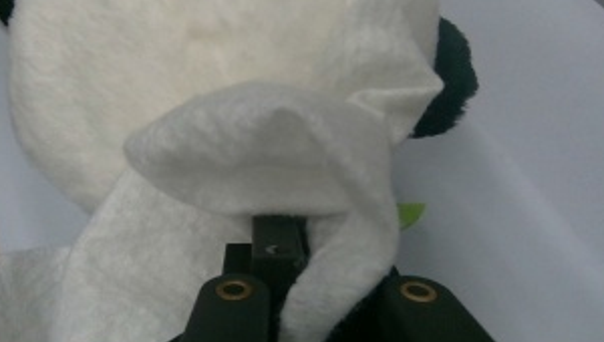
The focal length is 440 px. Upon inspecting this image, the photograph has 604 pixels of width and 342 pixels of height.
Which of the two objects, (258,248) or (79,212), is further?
(79,212)

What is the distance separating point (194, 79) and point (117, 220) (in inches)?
1.60

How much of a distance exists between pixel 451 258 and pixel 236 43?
0.123 meters

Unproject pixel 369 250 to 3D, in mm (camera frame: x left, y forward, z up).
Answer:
(-12, 81, -14)

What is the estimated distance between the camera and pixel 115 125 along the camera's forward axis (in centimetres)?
10.4

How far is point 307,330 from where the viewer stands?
0.249 feet

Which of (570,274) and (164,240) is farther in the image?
(570,274)

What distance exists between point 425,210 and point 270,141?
0.381ft

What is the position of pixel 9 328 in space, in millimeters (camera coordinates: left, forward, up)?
(109, 149, -59)

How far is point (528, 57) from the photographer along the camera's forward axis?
8.38 inches

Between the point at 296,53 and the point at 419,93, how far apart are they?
0.091ft

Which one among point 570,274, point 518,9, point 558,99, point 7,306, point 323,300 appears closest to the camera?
point 323,300

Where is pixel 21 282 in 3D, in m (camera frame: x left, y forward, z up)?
(0.105, 0.152, -0.042)

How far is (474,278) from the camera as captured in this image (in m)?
0.171

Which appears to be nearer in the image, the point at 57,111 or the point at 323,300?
the point at 323,300

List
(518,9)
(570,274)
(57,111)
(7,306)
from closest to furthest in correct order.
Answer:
1. (57,111)
2. (7,306)
3. (570,274)
4. (518,9)

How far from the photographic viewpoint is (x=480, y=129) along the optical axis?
0.198 metres

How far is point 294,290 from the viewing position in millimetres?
78

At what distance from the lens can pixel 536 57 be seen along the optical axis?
0.697 ft

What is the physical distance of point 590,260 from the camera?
0.564ft

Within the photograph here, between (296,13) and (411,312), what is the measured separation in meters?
0.063

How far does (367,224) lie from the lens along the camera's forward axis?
84 mm

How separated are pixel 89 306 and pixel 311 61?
88 millimetres
